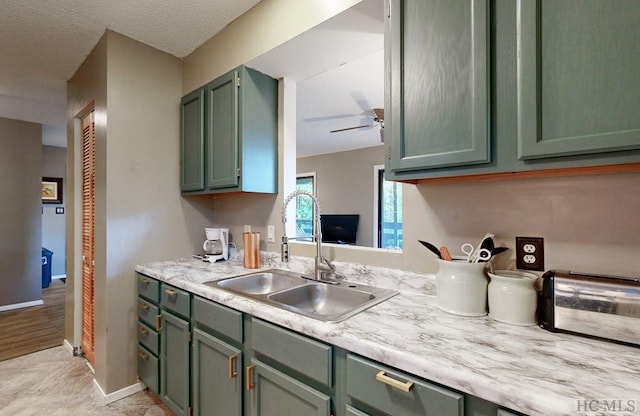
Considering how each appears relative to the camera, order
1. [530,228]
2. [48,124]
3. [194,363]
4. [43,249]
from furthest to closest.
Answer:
[43,249] → [48,124] → [194,363] → [530,228]

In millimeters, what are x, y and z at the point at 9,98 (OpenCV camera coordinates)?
(-3268, -1153, 3195)

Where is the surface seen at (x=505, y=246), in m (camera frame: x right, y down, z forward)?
(0.70, 0.14, 1.14)

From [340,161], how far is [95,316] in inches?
182

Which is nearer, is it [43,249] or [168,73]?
[168,73]

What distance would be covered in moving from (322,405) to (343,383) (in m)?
0.12

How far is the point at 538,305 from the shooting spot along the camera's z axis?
3.25 feet

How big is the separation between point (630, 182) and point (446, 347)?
2.47 feet

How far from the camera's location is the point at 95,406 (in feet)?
6.37

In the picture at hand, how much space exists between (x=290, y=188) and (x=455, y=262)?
4.06 feet

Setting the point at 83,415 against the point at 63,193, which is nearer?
the point at 83,415

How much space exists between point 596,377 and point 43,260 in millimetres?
6552

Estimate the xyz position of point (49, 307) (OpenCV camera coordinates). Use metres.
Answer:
(-3.50, 1.29, 3.93)

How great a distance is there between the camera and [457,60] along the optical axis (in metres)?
1.01

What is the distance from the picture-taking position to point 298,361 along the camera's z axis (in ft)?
3.42

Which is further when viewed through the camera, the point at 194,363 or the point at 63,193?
the point at 63,193

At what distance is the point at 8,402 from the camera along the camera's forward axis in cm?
197

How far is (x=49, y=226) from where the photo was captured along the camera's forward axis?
545cm

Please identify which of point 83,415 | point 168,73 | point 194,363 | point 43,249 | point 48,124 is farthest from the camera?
point 43,249

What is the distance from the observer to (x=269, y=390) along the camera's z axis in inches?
45.8

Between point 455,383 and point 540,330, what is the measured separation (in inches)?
16.9

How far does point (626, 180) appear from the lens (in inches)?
36.3

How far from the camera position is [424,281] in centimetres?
131
